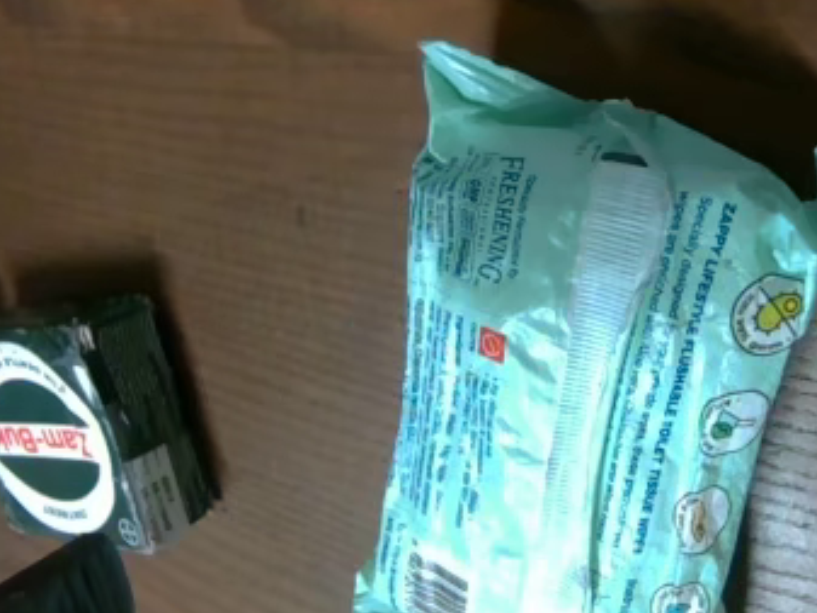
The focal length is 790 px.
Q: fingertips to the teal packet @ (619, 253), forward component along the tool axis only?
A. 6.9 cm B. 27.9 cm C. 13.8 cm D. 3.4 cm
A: D. 3.4 cm
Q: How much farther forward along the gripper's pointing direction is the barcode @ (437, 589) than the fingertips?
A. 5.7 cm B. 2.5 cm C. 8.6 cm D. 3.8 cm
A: D. 3.8 cm
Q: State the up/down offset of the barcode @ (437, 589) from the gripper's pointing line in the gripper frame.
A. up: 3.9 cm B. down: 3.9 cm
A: B. down: 3.9 cm
